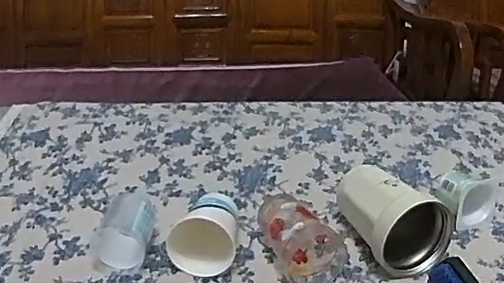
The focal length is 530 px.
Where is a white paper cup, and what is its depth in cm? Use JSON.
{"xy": [203, 241], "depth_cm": 52.6}
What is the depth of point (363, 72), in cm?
149.9
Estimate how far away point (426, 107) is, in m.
0.97
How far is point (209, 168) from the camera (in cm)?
75.2
